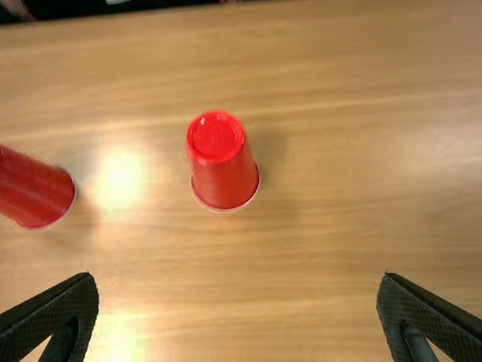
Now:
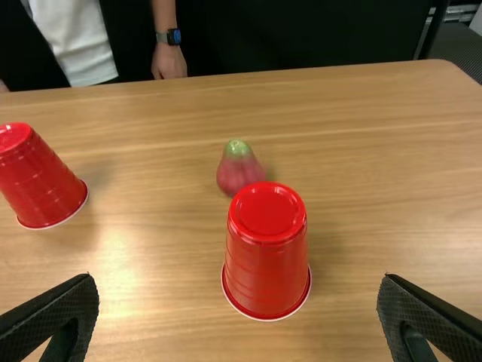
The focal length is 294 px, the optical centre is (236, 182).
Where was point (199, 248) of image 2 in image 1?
[193, 251]
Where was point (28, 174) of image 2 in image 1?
[11, 195]
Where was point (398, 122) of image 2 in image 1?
[402, 91]
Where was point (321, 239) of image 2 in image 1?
[305, 242]
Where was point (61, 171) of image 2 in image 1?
[44, 178]
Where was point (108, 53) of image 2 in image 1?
out of view
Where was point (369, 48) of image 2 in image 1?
out of view
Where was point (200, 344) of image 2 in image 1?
[199, 341]
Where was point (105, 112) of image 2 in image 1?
[74, 70]
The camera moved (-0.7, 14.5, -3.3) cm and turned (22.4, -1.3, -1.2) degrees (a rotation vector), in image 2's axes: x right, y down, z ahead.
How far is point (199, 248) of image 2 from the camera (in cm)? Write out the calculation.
Match in image 1: (193, 251)
Lens distortion: small
Without the rotation = (193, 251) rotated by (-22.4, 1.3, 1.2) degrees = (189, 391)
Parallax in y = 391 − 248 = 143 px
Pixels from centre = 391 − 182 = 209 px
Depth = (focal length × move down − pixels from centre × move ahead) / parallax = (294 × 14.5 − 209 × (-3.3)) / 143 = (4263 − (-689.7)) / 143 = 4952.7 / 143 = 34.6 cm
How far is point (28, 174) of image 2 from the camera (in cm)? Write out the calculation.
Match in image 1: (11, 195)
Lens distortion: small
Without the rotation = (11, 195) rotated by (-22.4, 1.3, 1.2) degrees = (-1, 312)
Parallax in y = 312 − 174 = 138 px
Pixels from centre = 312 − 182 = 130 px
Depth = (focal length × move down − pixels from centre × move ahead) / parallax = (294 × 14.5 − 130 × (-3.3)) / 138 = (4263 − (-429)) / 138 = 4692 / 138 = 34.0 cm
